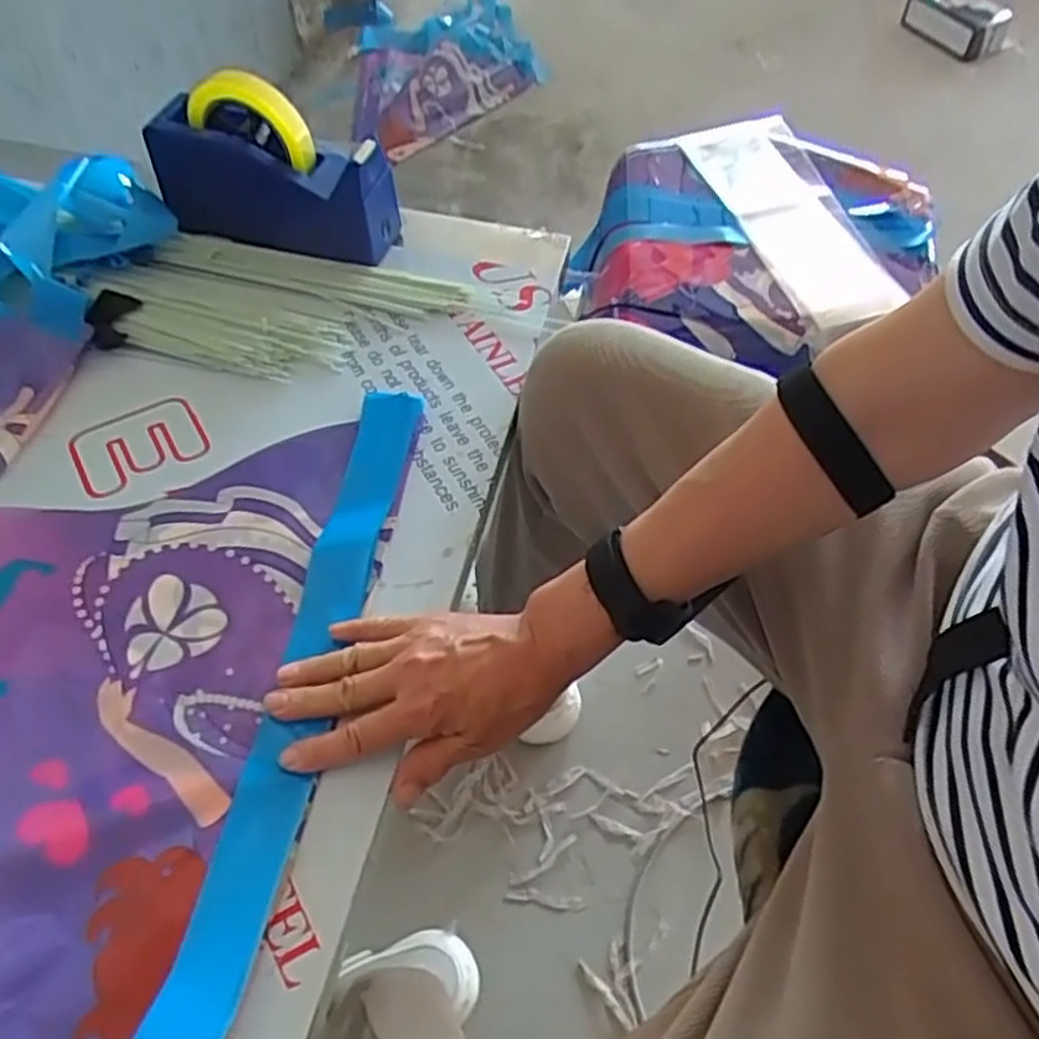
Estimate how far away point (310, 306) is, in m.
0.690
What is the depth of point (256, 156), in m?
0.675
